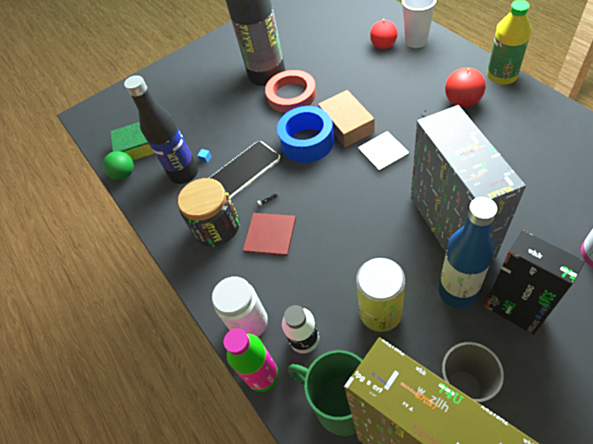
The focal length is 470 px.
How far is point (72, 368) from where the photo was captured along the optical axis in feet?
5.754

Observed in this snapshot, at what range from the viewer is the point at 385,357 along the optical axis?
0.415m

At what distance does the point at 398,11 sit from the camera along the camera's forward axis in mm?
1155

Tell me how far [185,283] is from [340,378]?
313mm

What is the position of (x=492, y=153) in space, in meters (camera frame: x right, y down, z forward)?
(0.269, -0.094, 0.635)

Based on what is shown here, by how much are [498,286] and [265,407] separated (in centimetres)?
37.5

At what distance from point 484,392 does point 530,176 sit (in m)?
0.413

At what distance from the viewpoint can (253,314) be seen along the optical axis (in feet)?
2.264

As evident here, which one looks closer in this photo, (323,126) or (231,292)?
(231,292)

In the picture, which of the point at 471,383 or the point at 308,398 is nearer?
the point at 308,398

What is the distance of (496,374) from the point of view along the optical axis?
59.3cm

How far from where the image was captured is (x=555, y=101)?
0.922m

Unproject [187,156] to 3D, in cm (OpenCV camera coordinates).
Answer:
(-20.7, -12.5, 91.2)

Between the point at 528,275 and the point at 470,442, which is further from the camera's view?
the point at 528,275

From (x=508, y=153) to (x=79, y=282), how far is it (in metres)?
1.713

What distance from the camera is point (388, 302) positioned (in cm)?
62.9

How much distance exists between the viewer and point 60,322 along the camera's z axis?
73.49 inches
